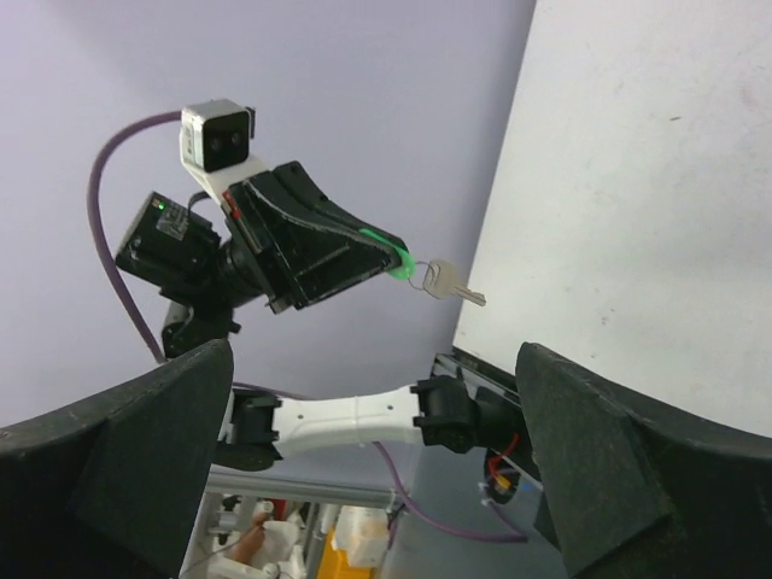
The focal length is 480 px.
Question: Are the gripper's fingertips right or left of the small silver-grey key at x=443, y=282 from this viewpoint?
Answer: Left.

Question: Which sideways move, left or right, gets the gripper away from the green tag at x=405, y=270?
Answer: Left.

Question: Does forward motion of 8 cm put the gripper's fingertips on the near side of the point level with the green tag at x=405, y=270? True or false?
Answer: True.

